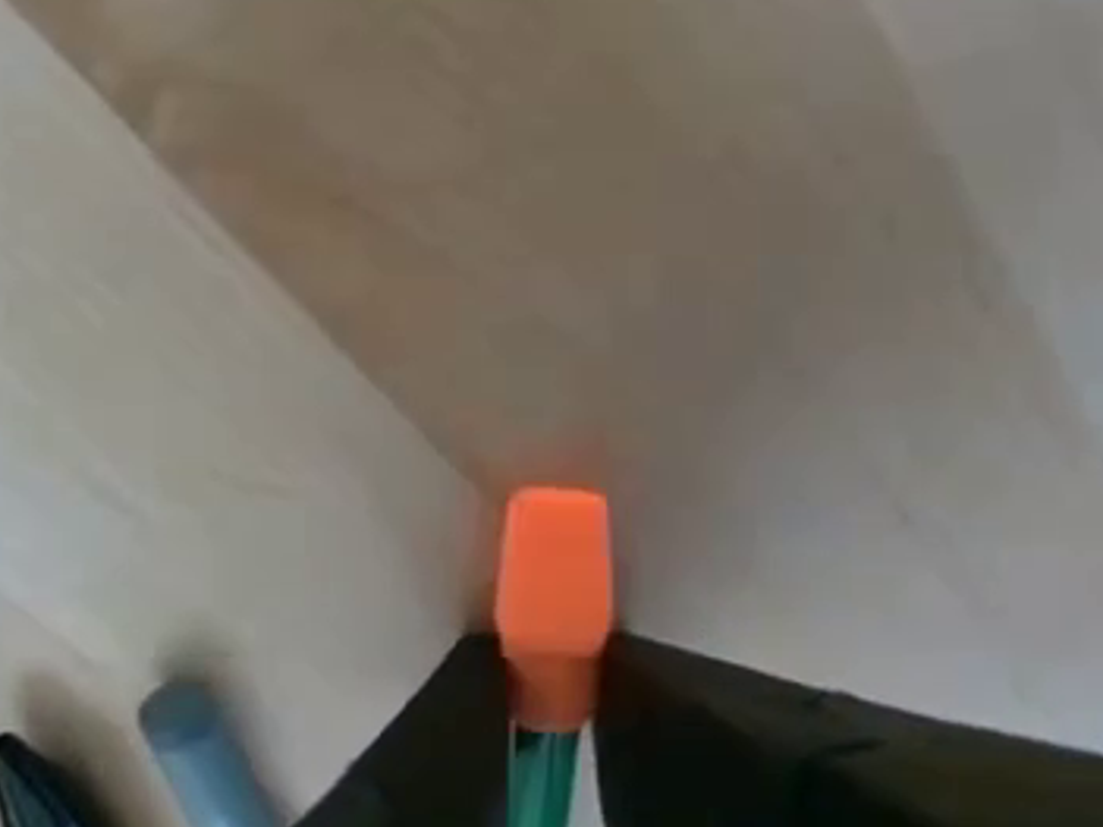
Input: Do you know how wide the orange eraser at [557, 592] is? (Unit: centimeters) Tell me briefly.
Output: 1.1 cm, roughly.
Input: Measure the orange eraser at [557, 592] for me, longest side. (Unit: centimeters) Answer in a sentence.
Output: I make the orange eraser at [557, 592] about 2.3 cm.
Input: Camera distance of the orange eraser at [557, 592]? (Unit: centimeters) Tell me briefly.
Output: About 9.6 cm.
